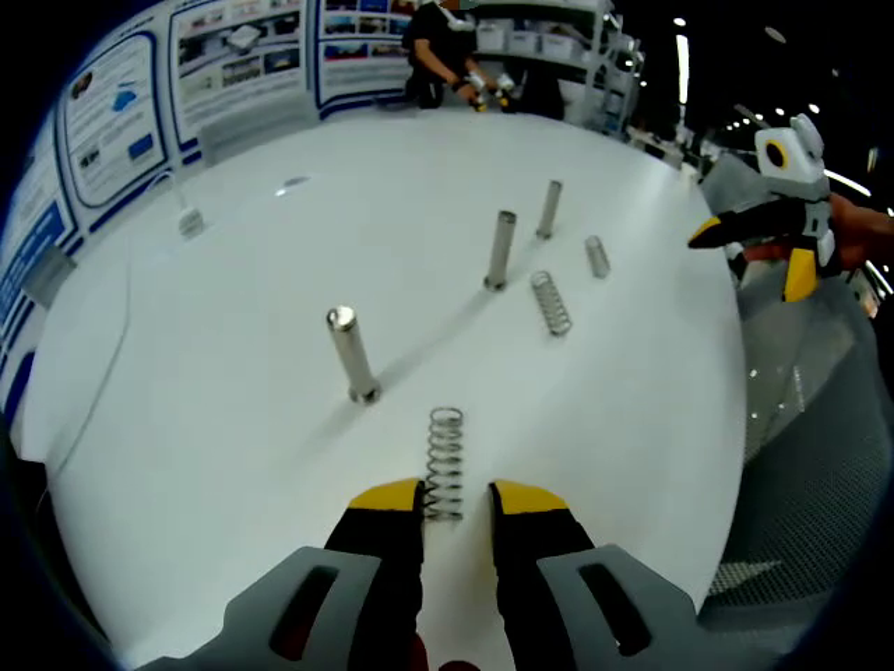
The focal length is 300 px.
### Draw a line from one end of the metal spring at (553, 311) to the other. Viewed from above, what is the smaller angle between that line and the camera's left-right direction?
roughly 86 deg

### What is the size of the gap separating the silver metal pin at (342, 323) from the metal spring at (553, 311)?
roughly 10.9 cm

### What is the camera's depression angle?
roughly 49 deg

